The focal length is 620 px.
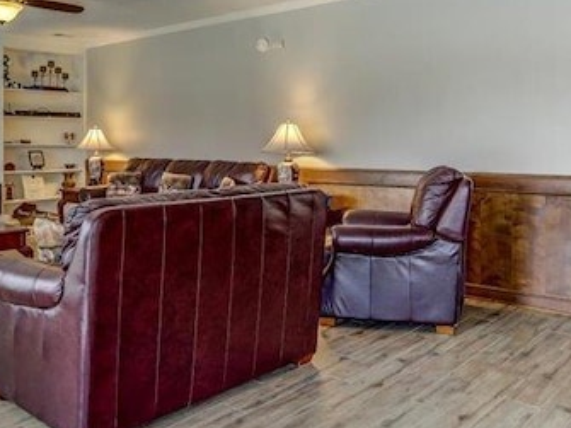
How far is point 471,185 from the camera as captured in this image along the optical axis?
12.9 ft

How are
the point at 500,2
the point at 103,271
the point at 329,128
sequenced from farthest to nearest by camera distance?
1. the point at 329,128
2. the point at 500,2
3. the point at 103,271

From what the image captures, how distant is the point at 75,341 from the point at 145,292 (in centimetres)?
32

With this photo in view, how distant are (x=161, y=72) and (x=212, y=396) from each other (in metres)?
4.93

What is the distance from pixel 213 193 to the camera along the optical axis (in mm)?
2727

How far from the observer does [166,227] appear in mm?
2434

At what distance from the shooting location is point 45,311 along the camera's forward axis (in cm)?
243

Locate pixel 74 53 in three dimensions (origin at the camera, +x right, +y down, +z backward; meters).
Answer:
(-2.87, -2.17, -7.94)

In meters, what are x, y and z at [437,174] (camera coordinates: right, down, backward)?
(0.92, -0.25, -3.96)

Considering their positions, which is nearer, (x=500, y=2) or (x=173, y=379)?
(x=173, y=379)

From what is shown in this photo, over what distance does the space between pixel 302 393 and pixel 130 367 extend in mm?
961

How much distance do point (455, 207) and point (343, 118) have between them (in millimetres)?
1914

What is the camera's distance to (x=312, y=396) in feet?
10.0

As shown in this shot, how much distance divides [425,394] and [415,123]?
2593 millimetres

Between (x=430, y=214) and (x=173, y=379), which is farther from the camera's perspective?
(x=430, y=214)

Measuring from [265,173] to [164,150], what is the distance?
6.13ft

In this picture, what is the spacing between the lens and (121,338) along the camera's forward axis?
2.39m

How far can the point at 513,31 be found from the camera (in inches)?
182

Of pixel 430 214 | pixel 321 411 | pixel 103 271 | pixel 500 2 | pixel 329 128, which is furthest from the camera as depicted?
pixel 329 128

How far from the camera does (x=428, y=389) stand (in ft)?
10.6

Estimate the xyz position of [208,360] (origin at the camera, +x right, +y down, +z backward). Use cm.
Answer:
(-35, 64, -279)

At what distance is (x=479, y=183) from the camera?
486cm
